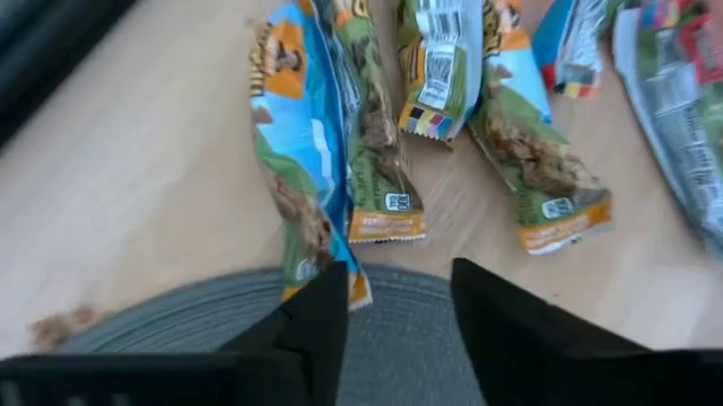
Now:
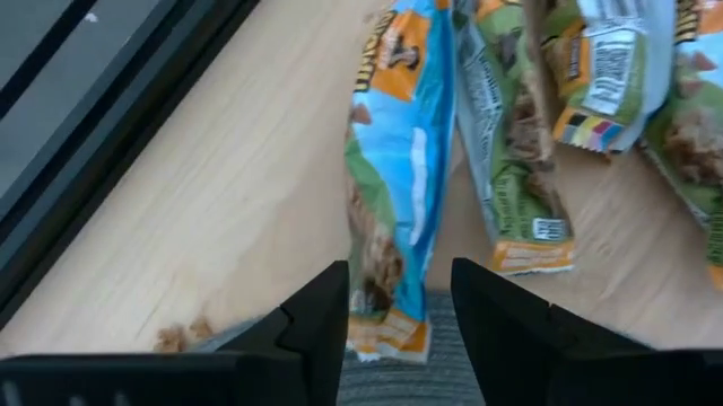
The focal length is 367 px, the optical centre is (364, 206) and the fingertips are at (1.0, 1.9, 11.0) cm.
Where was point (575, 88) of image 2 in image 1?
[413, 87]
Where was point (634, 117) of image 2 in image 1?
[460, 112]
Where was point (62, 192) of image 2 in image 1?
out of view
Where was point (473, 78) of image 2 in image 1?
[340, 78]
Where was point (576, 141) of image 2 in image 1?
[418, 130]
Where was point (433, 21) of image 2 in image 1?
[305, 27]
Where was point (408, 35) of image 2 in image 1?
[287, 41]
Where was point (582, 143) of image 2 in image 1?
[423, 132]
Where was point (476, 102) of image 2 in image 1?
[342, 98]
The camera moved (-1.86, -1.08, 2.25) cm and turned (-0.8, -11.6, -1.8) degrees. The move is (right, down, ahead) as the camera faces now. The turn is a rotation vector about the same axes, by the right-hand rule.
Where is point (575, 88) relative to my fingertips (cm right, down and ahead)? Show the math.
Same point in image 1: (413, 87)
Lens distortion: small
Without the rotation = (413, 87) rotated by (0.8, 11.6, 1.8) degrees = (496, 78)
Shift in x = 496 - 575 = -79 px
Pixels from centre = 496 - 364 = 132 px
Depth = (focal length · move right - pixels from centre · move ahead) / shift = (367 · (-1.86) - 132 · 2.25) / (-79) = (-682.62 - 297) / (-79) = -979.62 / (-79) = 12.4 cm
Right of the camera = (x - centre x) · depth / focal length = (575 - 364) · 12.4 / 367 = 7.1 cm
Down from the camera = (y - centre y) · depth / focal length = (88 - 206) · 12.4 / 367 = -4.0 cm
From the fingertips = (right, down, depth) - fingertips = (7.1, -4.0, 12.4) - (1.0, 1.9, 11.0) = (6.1, -5.9, 1.4) cm
Between the fingers? no
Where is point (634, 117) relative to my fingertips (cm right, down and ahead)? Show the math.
Same point in image 1: (460, 112)
Lens distortion: small
Without the rotation = (460, 112) rotated by (0.8, 11.6, 1.8) degrees = (549, 103)
Shift in x = 549 - 634 = -85 px
Pixels from centre = 549 - 364 = 185 px
Depth = (focal length · move right - pixels from centre · move ahead) / shift = (367 · (-1.86) - 185 · 2.25) / (-85) = (-682.62 - 416.25) / (-85) = -1098.87 / (-85) = 12.9 cm
Right of the camera = (x - centre x) · depth / focal length = (634 - 364) · 12.9 / 367 = 9.5 cm
Down from the camera = (y - centre y) · depth / focal length = (117 - 206) · 12.9 / 367 = -3.1 cm
From the fingertips = (right, down, depth) - fingertips = (9.5, -3.1, 12.9) - (1.0, 1.9, 11.0) = (8.5, -5.0, 1.9) cm
Between the fingers? no
